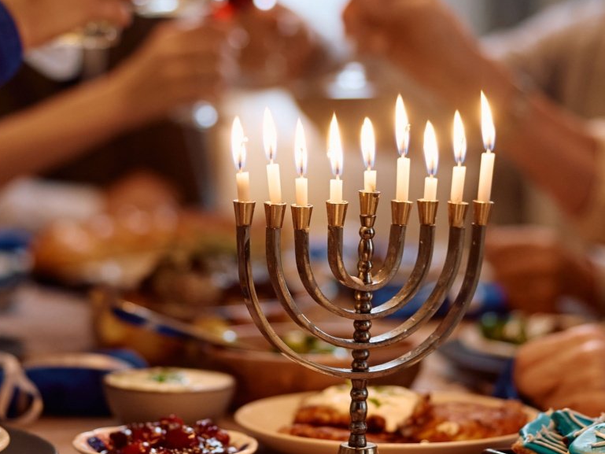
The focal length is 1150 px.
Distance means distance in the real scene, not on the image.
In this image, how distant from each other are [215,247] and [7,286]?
0.40 metres

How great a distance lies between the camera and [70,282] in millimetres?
2371

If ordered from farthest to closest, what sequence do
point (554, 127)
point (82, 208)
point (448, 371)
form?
point (82, 208) > point (554, 127) > point (448, 371)

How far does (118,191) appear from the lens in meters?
3.54

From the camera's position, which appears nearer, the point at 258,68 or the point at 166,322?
the point at 166,322

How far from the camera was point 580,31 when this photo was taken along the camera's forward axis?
137 inches

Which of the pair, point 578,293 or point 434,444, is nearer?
point 434,444

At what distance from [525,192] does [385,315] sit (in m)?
3.36

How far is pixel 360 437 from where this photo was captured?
98 centimetres

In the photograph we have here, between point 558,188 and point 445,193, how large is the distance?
2.41m

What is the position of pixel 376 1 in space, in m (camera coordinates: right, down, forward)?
(0.13, -0.40, 2.04)

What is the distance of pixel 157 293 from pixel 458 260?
0.97 meters

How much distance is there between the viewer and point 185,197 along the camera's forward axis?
4084 millimetres

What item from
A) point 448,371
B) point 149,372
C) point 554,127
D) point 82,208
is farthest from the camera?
point 82,208

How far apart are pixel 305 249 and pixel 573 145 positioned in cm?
141

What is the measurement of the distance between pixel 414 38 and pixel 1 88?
7.37 ft

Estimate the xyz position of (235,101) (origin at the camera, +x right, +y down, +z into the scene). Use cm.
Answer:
(-26, -49, 440)

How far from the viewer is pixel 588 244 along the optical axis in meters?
3.49

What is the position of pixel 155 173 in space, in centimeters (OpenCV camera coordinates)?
(-52, -19, 406)

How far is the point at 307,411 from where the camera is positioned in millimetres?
1179

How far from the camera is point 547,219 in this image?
3995mm

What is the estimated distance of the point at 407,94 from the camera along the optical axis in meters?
2.31

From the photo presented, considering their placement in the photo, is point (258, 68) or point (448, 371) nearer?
point (448, 371)
